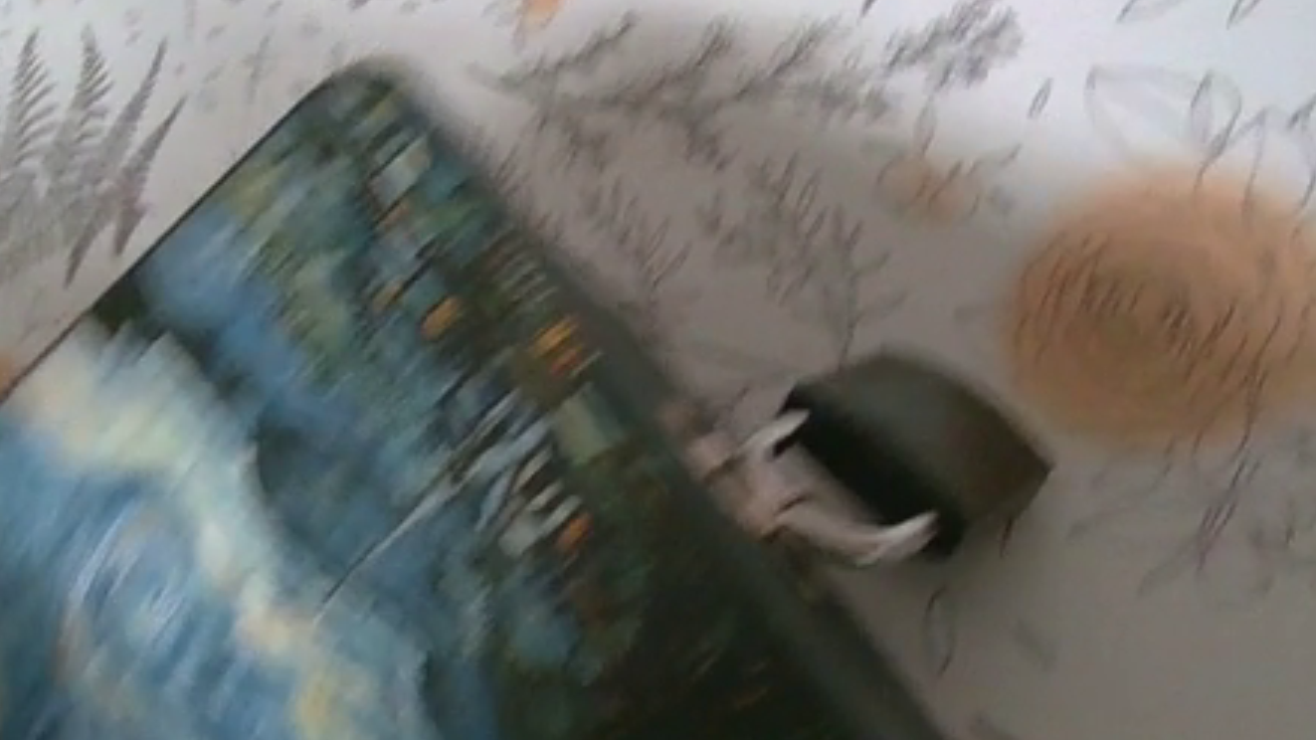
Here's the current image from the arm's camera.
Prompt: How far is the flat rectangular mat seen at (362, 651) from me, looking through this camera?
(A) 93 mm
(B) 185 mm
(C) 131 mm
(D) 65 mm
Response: (C)

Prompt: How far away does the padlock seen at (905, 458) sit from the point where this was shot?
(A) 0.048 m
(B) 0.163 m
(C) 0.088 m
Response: (B)

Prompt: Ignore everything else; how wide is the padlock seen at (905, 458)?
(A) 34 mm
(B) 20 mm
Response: (A)

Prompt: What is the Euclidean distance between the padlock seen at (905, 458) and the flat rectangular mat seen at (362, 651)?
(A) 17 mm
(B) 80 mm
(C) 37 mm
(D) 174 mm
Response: (B)

